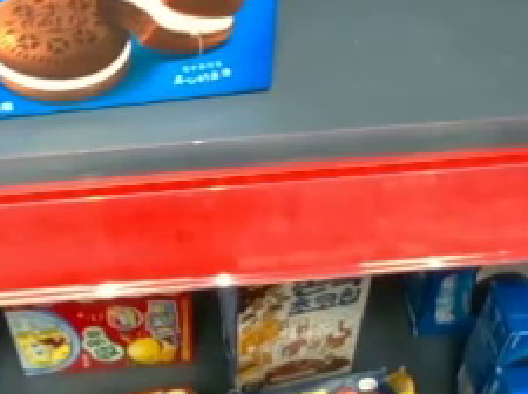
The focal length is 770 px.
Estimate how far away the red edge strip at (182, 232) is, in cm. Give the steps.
Physical span ≈ 4.0 cm
Edges: (178, 174), (187, 289)
Span in pixels = √((187 - 178)² + (289 - 174)²) = 115 px
Distance from the camera = focal length · physical span / span in pixels = 770 · 4.0 / 115 = 26.8 cm
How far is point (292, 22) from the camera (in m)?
0.291
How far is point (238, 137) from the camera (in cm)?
25.3
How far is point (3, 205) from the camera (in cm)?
24.5
